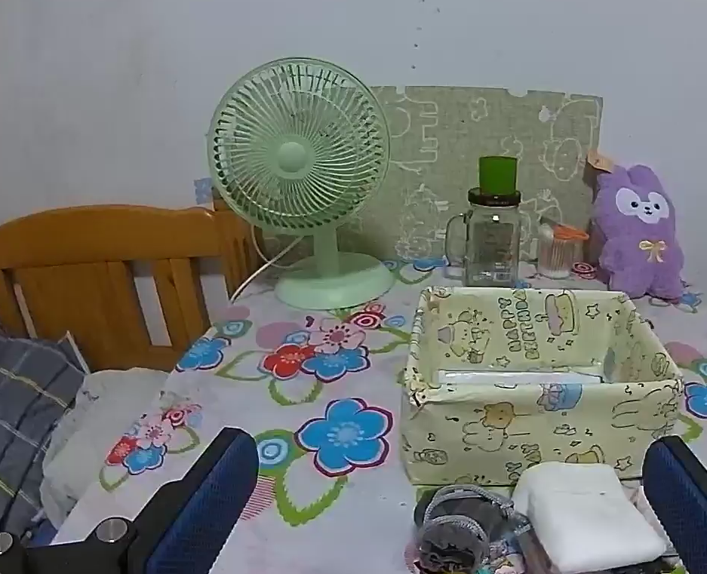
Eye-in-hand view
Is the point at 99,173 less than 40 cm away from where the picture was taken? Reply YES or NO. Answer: NO
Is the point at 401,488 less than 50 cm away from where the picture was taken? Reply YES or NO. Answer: YES
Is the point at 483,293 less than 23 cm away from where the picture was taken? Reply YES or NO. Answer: NO
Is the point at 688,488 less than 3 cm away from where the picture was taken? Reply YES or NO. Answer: NO
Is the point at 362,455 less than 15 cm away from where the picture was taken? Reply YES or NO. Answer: NO
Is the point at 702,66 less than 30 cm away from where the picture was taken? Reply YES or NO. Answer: NO
